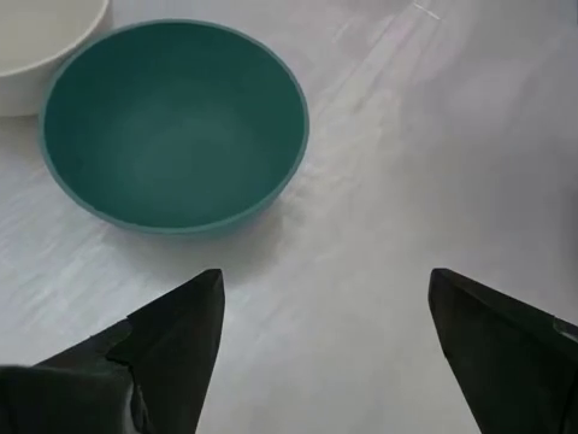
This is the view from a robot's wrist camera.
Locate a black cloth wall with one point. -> not visible
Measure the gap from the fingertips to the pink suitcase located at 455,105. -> not visible
